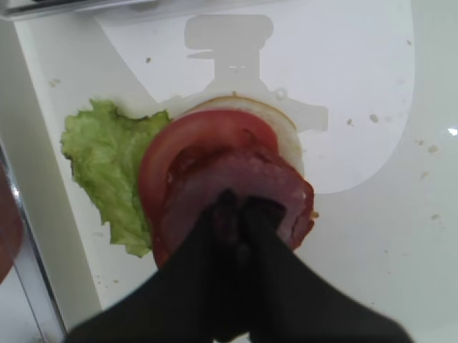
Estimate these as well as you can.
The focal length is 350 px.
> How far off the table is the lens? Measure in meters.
0.167 m
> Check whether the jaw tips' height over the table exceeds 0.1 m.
nope
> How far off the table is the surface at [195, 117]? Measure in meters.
0.031 m
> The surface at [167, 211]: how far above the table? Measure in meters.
0.044 m
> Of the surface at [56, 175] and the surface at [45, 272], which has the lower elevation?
the surface at [56, 175]
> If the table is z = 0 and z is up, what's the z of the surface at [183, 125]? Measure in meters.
0.032 m
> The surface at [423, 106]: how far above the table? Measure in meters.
0.000 m
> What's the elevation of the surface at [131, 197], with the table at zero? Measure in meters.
0.021 m
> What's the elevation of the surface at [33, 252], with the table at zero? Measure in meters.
0.023 m
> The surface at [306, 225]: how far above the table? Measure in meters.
0.029 m
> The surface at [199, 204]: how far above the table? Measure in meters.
0.045 m
